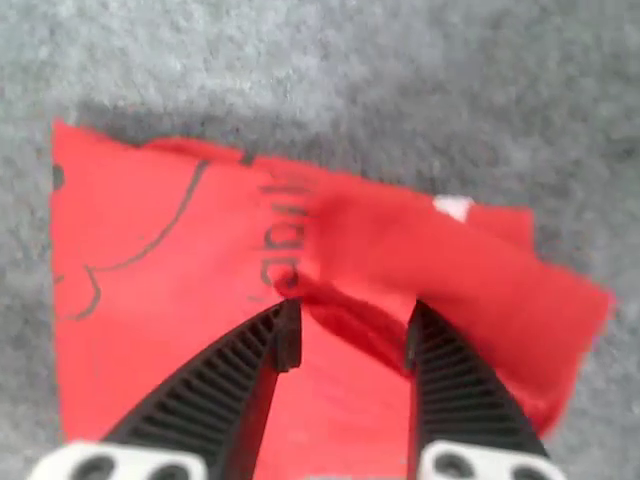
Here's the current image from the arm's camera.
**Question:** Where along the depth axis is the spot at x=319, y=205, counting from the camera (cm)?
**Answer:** Roughly 14.6 cm

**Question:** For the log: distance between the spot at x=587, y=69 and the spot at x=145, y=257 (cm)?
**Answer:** Roughly 15.5 cm

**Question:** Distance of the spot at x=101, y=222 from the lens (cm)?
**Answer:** Roughly 14.9 cm

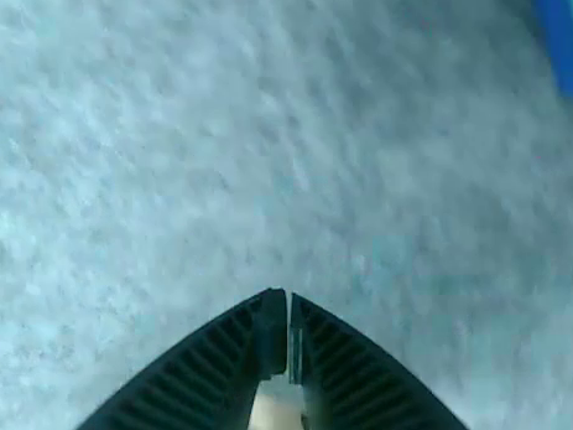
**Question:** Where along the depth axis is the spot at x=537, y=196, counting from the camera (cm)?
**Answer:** Roughly 15.1 cm

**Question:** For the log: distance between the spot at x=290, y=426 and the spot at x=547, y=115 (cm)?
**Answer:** Roughly 14.7 cm

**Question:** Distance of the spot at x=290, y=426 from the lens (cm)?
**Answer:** Roughly 21.6 cm

